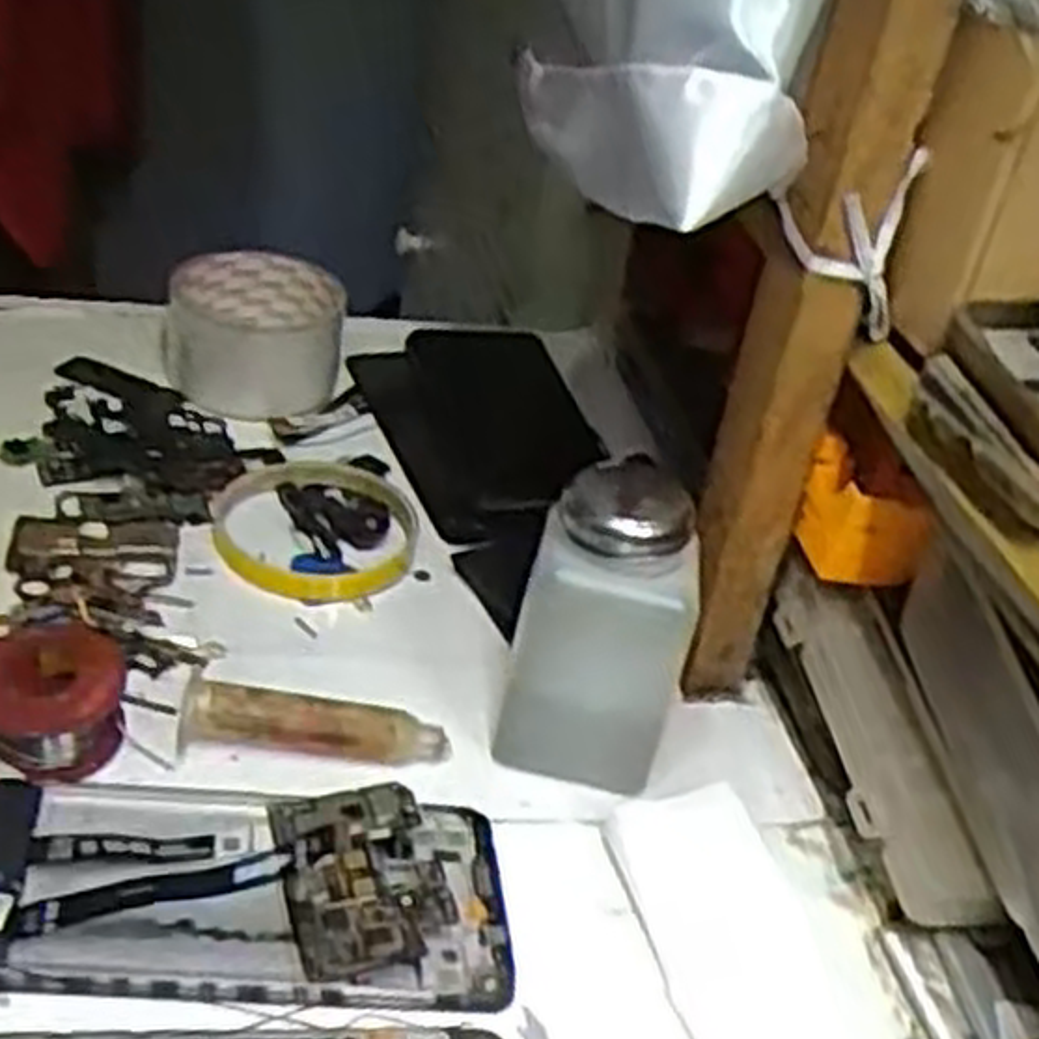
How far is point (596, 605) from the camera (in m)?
0.442
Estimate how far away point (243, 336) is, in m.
0.650
